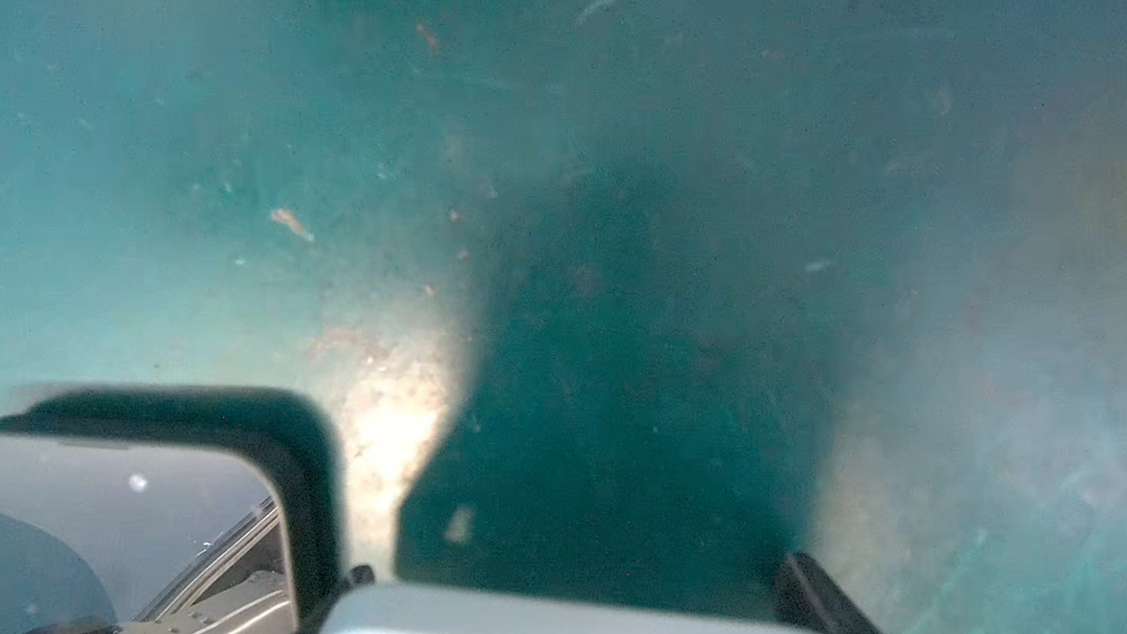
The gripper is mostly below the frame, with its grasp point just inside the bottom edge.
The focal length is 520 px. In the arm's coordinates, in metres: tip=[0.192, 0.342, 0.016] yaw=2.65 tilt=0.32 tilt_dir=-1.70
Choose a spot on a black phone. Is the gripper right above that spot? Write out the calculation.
Black phone: at (116, 570)
Spot straight below the gripper: (564, 569)
Offset right in the picture ≈ -0.087 m
Offset up in the picture ≈ -0.001 m
Picture right, in the arm's axes = (cos(yaw), sin(yaw)) = (cos(2.65), sin(2.65)) = (-0.882, 0.472)
Picture up, in the arm's axes = (-sin(yaw), cos(yaw)) = (-0.472, -0.882)
Move = offset right · picture right + offset up · picture up = -0.087 · (-0.882, 0.472) + (-0.001) · (-0.472, -0.882) = (0.077, -0.040) m
Target = tip + move = (0.192, 0.342) + (0.077, -0.040) = (0.269, 0.302) m
Length of the move = √(0.077² + (-0.040)²) = 0.087 m
Lined up (within 0.02 m)? 0.087 ≥ 0.02, so no
